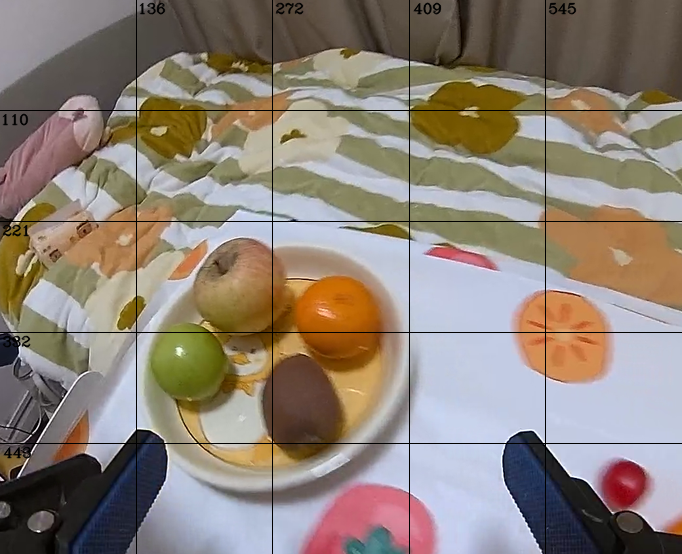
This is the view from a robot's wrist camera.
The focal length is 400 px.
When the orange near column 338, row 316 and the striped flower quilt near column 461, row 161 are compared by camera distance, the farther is the striped flower quilt.
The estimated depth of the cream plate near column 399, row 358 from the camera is 10 inches.
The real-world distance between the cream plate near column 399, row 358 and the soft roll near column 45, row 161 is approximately 41 inches.
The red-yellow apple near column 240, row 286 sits 10 inches from the camera.
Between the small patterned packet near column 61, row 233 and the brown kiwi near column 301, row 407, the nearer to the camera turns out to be the brown kiwi.
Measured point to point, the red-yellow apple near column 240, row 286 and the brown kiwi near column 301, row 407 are 4 inches apart.
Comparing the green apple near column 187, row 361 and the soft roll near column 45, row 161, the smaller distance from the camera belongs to the green apple.
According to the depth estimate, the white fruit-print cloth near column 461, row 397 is 10 inches from the camera.
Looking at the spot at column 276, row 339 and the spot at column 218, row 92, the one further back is the spot at column 218, row 92.
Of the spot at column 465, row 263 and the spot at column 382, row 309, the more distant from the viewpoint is the spot at column 465, row 263.
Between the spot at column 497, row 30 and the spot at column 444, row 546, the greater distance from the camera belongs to the spot at column 497, row 30.
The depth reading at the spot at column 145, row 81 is 42 inches.
